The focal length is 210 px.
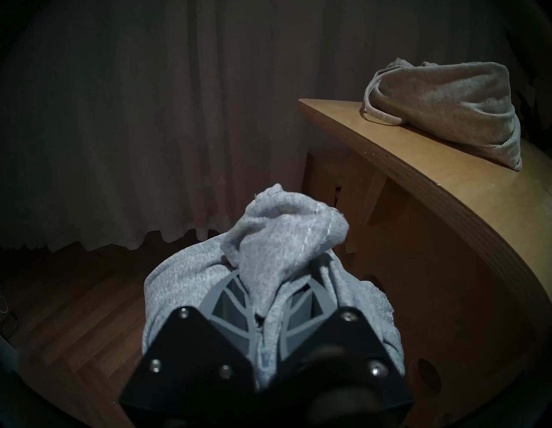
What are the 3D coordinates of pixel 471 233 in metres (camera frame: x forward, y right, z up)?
(0.102, 0.113, -0.012)

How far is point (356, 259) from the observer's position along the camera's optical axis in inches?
13.60

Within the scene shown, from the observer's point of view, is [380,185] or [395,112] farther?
[395,112]

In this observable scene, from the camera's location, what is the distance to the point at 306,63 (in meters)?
0.767

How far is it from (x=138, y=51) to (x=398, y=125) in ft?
2.766

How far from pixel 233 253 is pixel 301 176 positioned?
944 millimetres

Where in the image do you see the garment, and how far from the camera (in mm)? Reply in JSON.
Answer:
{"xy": [280, 239], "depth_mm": 112}

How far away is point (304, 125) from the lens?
2.980 ft

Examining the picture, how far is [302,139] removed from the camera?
0.943 metres

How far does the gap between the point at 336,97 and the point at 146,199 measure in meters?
0.988

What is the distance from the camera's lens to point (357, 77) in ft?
2.820

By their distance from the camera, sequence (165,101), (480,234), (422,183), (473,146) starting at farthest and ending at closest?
(165,101) → (473,146) → (422,183) → (480,234)

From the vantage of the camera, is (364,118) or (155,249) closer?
(364,118)

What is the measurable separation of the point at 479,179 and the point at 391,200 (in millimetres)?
89

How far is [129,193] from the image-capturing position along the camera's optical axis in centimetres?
89.3

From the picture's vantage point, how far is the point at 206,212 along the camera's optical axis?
3.384 ft

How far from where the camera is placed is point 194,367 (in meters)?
0.055

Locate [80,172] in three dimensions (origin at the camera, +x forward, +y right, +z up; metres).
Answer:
(0.757, -0.810, 0.172)
